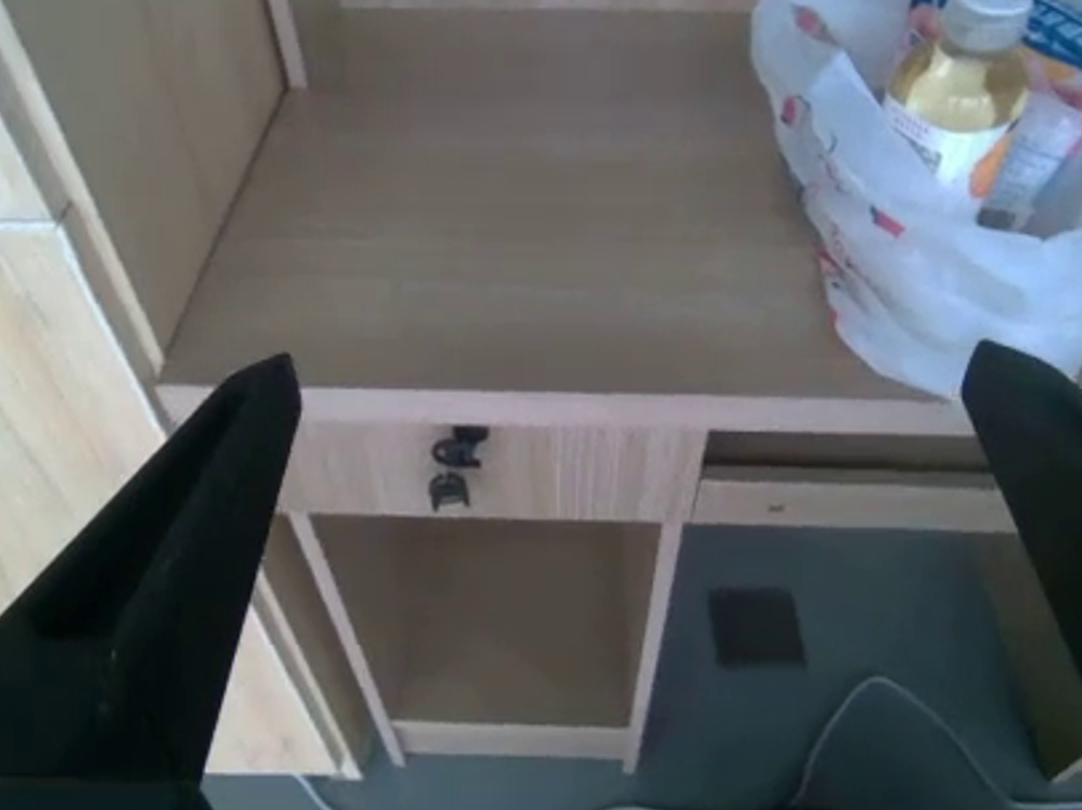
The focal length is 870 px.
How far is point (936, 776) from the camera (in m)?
1.01
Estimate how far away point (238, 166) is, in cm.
59.7
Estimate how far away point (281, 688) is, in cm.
77.2
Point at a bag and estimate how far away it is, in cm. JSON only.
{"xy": [939, 283], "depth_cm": 45.4}
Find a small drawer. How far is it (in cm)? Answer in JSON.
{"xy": [555, 475], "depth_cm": 56.1}
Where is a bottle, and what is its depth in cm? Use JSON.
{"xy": [958, 89], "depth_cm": 44.6}
